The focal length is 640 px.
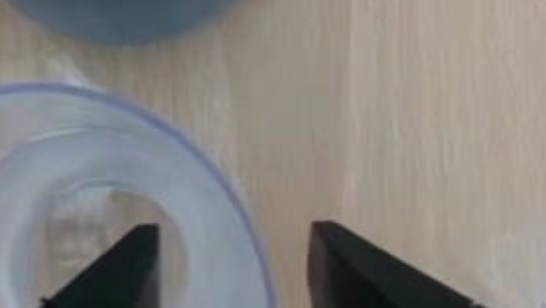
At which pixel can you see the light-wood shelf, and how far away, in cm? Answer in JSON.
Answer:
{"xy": [446, 77], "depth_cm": 18.7}

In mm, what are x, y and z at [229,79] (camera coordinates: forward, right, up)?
(180, -13, 21)

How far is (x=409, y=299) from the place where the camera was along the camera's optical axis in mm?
79

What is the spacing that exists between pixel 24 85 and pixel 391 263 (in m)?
0.122

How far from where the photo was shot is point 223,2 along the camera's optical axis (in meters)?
0.167

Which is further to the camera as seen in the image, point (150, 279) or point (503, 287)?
point (503, 287)

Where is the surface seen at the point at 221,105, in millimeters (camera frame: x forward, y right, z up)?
(180, -15, 14)

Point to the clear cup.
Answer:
(40,265)

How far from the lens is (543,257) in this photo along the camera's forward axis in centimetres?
18.8

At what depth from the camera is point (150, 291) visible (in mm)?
83

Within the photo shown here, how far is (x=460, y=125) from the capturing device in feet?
0.614

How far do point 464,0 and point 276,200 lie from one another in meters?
0.077

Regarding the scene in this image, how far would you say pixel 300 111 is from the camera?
182 millimetres

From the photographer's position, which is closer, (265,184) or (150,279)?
(150,279)

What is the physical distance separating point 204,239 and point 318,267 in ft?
0.247

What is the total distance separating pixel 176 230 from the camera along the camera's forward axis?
172 millimetres

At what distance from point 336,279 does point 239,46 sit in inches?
4.00

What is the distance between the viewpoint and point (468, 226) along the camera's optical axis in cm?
18.6
